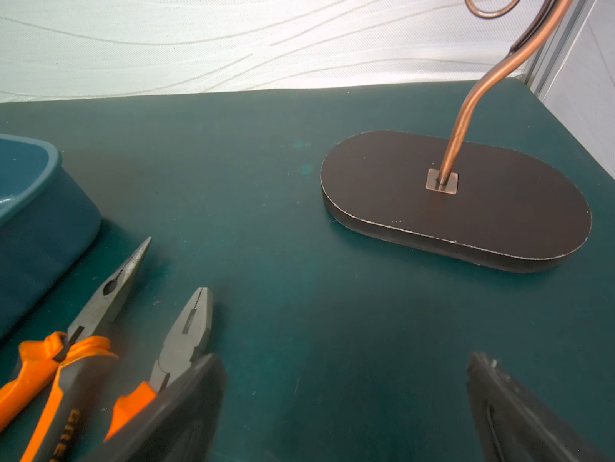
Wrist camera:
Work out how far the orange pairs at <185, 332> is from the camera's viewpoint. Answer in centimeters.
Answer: Its depth is about 17.6 cm.
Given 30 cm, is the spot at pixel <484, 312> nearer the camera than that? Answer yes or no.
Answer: yes
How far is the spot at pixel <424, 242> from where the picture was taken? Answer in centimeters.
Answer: About 19.8 cm.
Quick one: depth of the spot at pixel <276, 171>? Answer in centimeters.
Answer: Around 28.8 cm.
